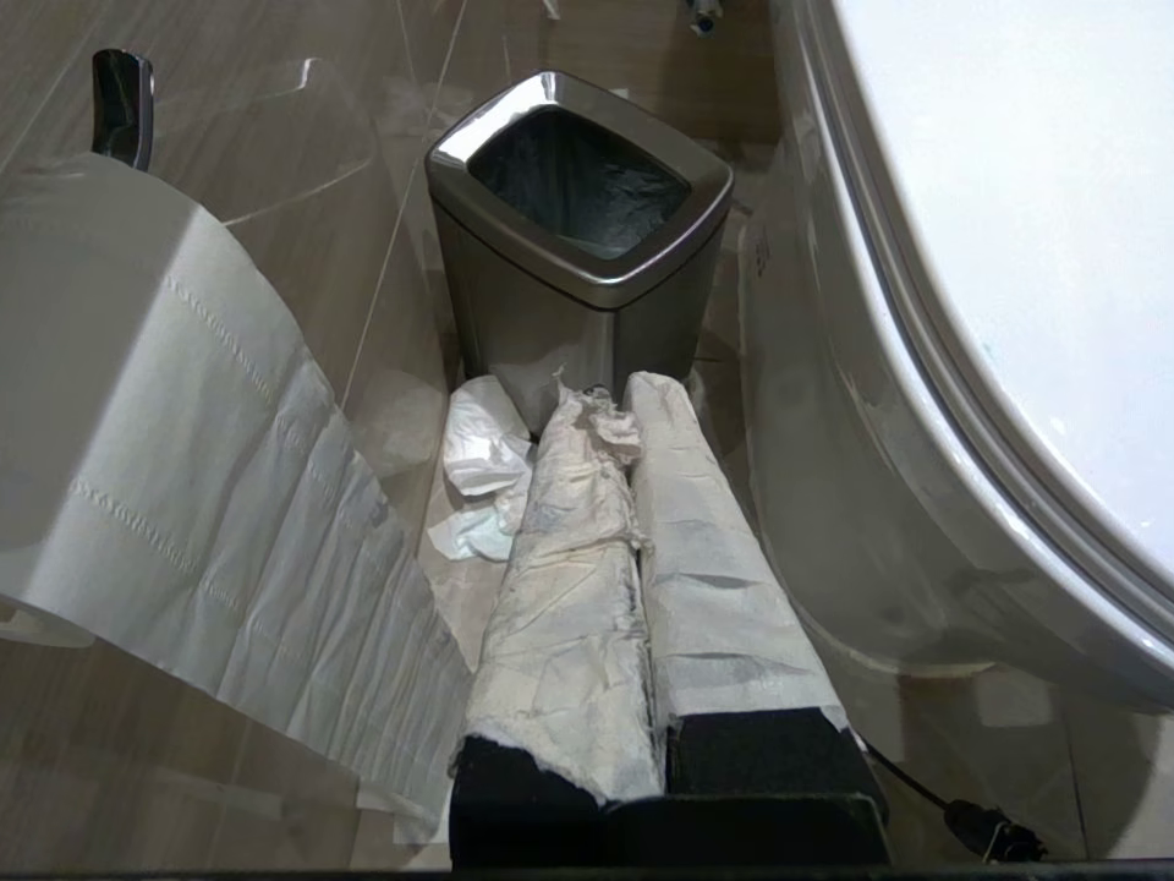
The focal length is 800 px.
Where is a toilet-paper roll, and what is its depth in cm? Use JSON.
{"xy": [91, 463], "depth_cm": 16.1}
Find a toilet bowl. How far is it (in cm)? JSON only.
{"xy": [1031, 246], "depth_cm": 37.8}
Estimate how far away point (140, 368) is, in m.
0.172
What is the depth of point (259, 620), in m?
0.235
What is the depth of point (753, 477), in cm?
81.5
